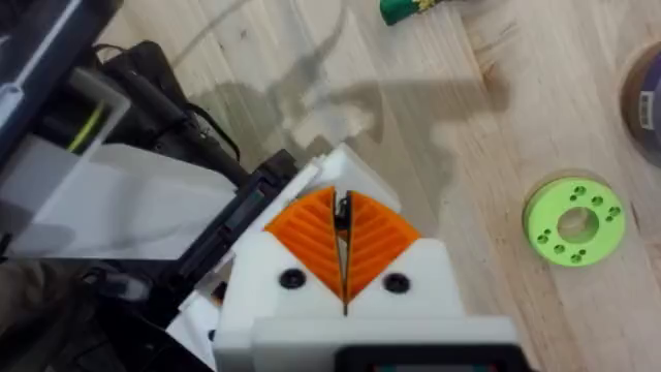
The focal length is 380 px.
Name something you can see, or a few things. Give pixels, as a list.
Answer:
- mustard bucket [648,103]
- green vegetable [414,8]
- flat green ring disc [575,219]

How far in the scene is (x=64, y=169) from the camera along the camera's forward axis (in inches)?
5.29

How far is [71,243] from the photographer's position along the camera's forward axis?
0.527ft

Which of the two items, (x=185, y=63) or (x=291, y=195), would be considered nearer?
(x=291, y=195)

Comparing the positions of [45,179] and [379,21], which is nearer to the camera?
[45,179]

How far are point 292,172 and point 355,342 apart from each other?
0.484 ft

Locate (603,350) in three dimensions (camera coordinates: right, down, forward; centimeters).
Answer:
(29.0, 18.5, 40.8)

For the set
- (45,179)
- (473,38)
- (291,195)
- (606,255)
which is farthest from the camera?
(606,255)

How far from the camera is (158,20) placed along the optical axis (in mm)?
391

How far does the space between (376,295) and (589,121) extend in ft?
1.139

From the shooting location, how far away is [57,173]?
5.26 inches

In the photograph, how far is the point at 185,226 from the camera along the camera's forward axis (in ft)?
0.668

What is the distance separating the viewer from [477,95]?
1.208 feet

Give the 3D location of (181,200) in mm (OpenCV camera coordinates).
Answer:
(-77, 11, 188)

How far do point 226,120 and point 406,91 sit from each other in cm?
19.1

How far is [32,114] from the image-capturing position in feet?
0.341

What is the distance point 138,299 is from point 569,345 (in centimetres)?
143.3

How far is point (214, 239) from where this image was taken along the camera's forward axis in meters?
0.218
